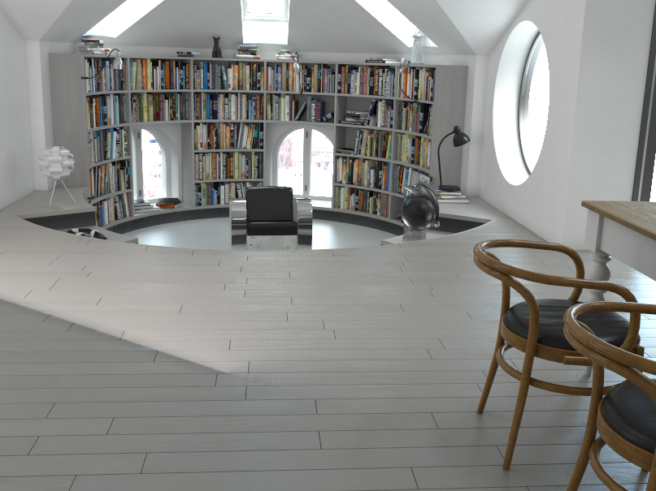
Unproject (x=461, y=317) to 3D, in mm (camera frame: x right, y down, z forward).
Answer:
(739, 400, 3999)

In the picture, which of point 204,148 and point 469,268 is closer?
point 469,268

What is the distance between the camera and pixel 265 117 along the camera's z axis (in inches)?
366

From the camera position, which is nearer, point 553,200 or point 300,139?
point 553,200

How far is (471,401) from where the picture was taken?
9.91 ft

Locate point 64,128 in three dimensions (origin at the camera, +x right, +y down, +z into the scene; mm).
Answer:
(-2721, -1211, 7442)

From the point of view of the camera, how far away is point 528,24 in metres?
6.48

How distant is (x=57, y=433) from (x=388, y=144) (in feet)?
21.8

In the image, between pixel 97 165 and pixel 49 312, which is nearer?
pixel 49 312

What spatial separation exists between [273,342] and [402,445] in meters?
1.10

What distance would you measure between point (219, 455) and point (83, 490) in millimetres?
459

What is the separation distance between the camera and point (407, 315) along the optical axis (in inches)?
158

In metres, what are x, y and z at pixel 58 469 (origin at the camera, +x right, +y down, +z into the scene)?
(-0.90, 0.75, 2.46)

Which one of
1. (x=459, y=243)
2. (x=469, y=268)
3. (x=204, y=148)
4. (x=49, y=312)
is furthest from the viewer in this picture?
(x=204, y=148)

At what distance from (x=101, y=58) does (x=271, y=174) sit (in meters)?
2.76

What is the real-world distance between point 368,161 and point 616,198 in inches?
159

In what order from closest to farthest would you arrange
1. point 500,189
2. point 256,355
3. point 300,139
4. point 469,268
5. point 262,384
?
1. point 262,384
2. point 256,355
3. point 469,268
4. point 500,189
5. point 300,139

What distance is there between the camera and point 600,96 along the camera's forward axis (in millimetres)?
5246

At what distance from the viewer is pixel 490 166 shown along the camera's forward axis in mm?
7264

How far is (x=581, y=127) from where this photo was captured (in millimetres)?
5296

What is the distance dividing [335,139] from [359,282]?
4901mm

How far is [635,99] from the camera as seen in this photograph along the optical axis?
5.27 m

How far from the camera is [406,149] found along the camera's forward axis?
8.55 metres
